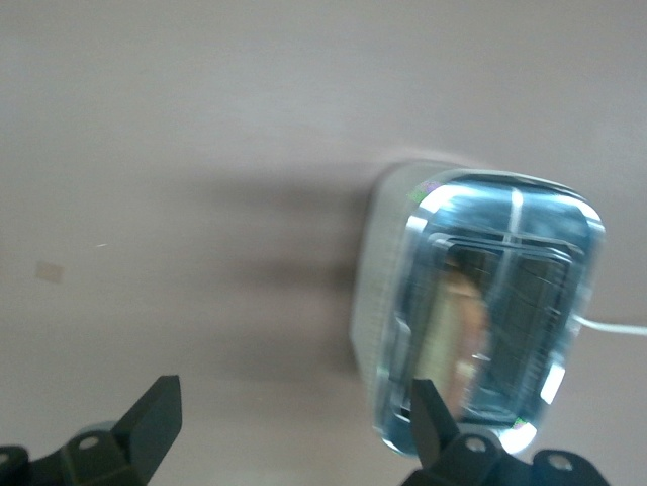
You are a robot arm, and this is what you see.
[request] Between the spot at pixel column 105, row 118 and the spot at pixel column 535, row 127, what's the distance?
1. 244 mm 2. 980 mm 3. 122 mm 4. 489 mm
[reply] 4
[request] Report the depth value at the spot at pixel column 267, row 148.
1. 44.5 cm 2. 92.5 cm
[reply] 1
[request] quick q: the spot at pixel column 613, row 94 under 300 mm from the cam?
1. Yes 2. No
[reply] 2
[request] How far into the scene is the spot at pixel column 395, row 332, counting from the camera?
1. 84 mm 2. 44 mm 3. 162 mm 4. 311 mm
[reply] 4
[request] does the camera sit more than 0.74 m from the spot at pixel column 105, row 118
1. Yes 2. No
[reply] 2
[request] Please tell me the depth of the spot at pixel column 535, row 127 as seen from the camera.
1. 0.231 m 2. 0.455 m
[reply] 2
